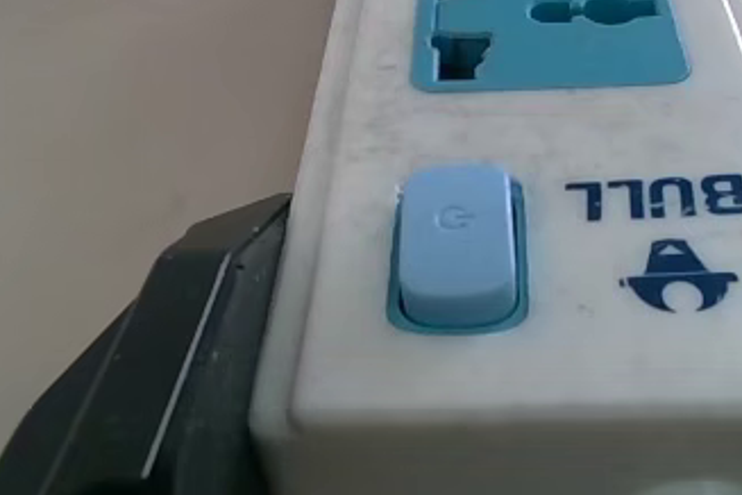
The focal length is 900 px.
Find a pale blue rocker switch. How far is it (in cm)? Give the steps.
Location: (457, 244)
Edges: (393, 247), (520, 247)
Apparent span = 520 - 393 = 127 px
Physical span: about 1.2 cm
Depth = focal length * physical span / apparent span = 900 * 1.2 / 127 = 8.5 cm
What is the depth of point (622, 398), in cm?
7.4
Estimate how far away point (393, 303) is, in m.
0.082
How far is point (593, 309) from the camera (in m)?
0.080
